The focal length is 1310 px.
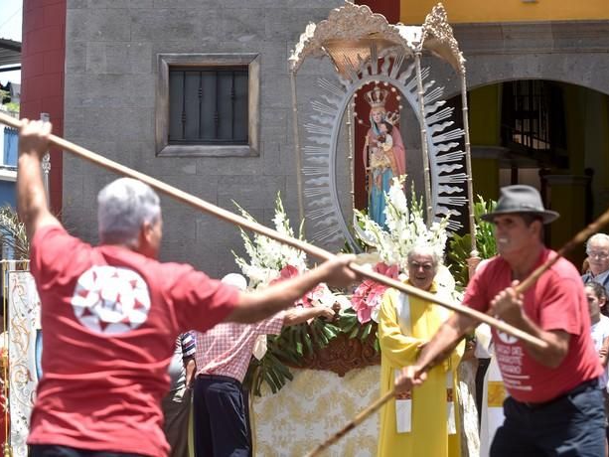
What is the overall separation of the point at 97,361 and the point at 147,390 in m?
0.23

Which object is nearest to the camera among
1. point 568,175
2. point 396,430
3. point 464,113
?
point 396,430

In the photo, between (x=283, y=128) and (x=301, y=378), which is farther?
(x=283, y=128)

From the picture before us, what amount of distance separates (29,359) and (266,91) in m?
4.61

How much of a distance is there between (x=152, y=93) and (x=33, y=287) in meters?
3.93

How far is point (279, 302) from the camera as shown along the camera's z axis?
505cm

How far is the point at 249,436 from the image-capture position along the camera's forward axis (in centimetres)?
963

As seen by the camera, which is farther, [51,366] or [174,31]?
[174,31]

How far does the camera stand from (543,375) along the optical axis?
580 centimetres

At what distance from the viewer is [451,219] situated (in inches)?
503

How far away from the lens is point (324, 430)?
10.3m

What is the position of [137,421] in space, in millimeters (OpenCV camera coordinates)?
(-614, 710, 4802)

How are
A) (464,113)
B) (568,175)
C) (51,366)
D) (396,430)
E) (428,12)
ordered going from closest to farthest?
1. (51,366)
2. (396,430)
3. (464,113)
4. (428,12)
5. (568,175)

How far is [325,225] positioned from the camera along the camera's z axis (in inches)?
495

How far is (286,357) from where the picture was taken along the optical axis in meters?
10.2

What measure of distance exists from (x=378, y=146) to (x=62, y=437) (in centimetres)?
730

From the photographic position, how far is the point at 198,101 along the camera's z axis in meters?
14.1

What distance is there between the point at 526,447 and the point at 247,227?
5.32 ft

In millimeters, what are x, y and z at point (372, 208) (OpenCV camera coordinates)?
(605, -182, 11694)

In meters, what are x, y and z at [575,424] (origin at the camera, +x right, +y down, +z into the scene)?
(1.20, 0.87, 5.78)

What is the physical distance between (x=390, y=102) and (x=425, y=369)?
7142 millimetres

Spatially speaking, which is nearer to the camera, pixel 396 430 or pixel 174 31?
pixel 396 430

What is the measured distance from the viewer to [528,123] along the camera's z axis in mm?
20040
